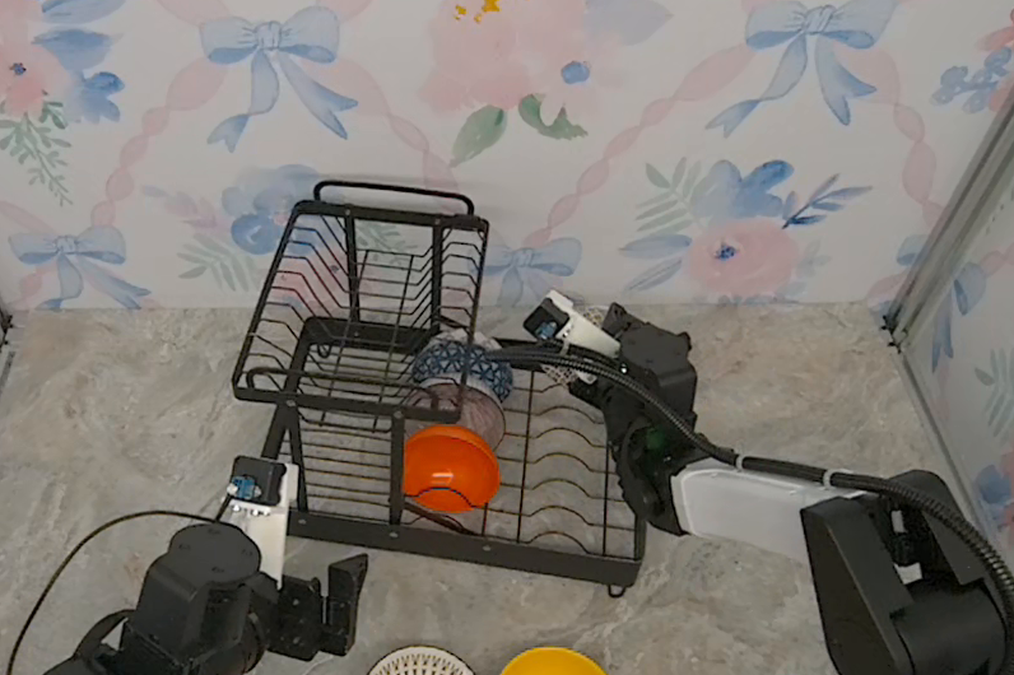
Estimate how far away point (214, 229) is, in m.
1.162
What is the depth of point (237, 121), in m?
1.051
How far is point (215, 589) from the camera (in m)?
0.556
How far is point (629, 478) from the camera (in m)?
0.805
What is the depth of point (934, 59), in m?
1.000
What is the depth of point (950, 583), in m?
0.574
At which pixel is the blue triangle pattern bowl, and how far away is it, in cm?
(468, 355), 111.2 cm
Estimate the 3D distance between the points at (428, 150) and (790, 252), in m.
0.481
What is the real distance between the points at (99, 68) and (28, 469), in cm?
44.6
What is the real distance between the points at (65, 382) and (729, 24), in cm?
84.8
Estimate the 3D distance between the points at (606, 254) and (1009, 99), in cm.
45.2
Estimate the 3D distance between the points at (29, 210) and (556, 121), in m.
0.627
